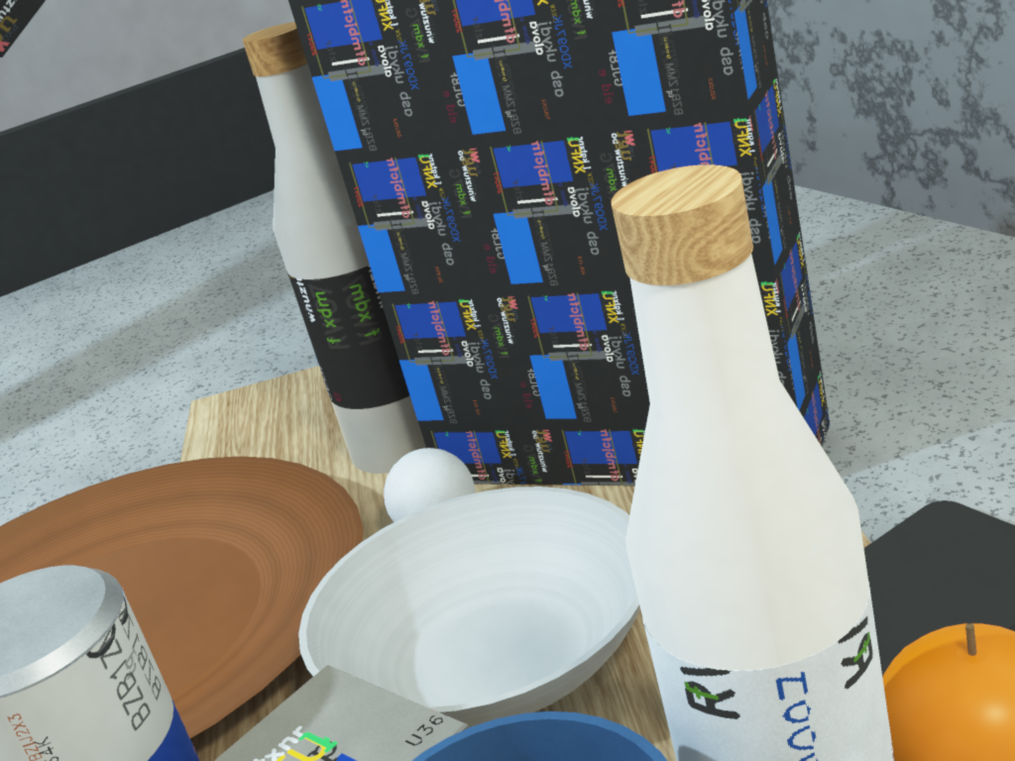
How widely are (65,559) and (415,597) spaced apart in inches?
8.82

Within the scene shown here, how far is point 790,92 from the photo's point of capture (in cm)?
101.4

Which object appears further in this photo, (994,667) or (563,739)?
(994,667)

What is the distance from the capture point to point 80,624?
40.3 cm

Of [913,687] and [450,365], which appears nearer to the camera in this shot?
[913,687]

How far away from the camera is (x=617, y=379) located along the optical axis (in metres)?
0.601

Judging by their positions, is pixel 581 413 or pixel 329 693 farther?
pixel 581 413

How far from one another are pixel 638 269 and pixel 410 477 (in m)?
0.325

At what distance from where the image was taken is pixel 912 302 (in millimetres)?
729

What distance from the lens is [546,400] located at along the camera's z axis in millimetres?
622

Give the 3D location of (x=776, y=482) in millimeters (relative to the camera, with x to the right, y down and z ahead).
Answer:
(64, 24, 312)

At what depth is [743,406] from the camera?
30.8cm

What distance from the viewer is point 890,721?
1.298ft

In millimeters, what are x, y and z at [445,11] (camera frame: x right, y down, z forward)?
(-26, -152, 542)

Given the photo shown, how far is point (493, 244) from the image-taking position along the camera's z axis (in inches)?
23.22

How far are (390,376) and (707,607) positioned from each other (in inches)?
14.79

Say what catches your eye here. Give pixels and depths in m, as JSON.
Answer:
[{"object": "bottle", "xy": [737, 503], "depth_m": 0.311}]

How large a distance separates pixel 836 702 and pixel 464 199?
12.43 inches
